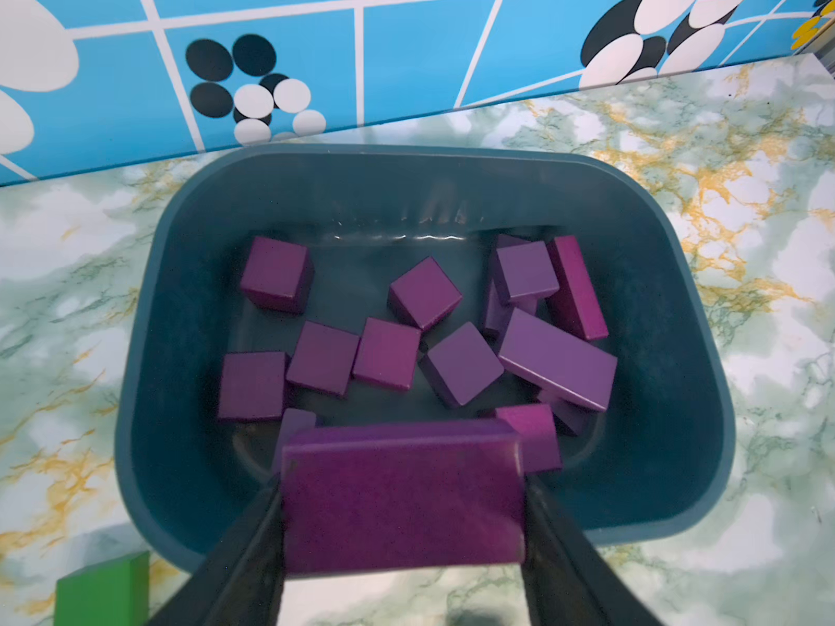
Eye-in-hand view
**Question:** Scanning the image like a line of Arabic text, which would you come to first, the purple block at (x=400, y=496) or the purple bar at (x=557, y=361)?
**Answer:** the purple bar

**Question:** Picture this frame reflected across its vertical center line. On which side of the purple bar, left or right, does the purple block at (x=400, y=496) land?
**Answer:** right

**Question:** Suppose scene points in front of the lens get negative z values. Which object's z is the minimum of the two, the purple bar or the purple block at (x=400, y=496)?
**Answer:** the purple bar

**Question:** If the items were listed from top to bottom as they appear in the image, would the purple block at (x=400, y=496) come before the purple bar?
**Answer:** no

